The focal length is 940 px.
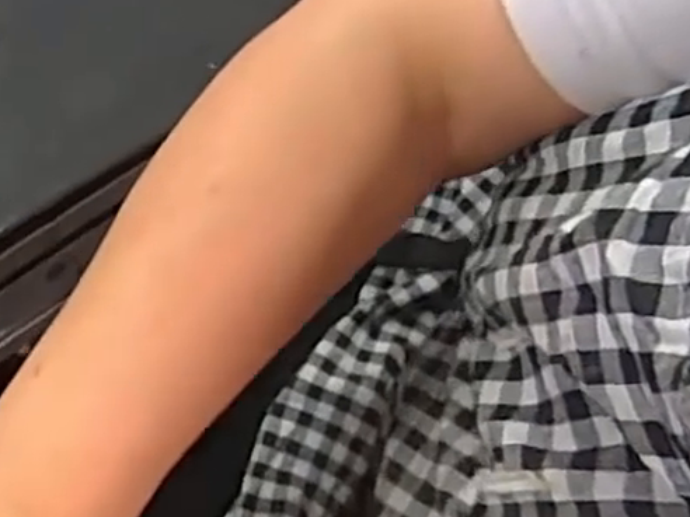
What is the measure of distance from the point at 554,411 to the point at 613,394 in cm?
5.5

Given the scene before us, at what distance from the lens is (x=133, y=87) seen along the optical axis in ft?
1.419

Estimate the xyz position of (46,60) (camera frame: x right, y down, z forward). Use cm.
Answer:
(-14.3, -9.5, 43.4)

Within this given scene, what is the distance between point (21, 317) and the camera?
43.1 cm

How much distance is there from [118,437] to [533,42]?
0.159 metres

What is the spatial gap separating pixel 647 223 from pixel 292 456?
1.000 feet

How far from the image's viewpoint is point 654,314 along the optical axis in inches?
8.19

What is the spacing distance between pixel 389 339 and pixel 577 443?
0.242 m

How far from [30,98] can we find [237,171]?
7.79 inches

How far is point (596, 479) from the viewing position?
0.263 meters

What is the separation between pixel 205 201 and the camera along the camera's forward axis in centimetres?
27.4

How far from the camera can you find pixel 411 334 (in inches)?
20.42

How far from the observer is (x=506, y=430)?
29.1 centimetres

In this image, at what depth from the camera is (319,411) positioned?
1.608ft

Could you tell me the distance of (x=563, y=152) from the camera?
0.287m

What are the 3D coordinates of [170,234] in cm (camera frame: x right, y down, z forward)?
(-5.1, -0.7, 27.4)

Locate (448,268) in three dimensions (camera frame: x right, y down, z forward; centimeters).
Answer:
(5.0, 0.4, 50.9)
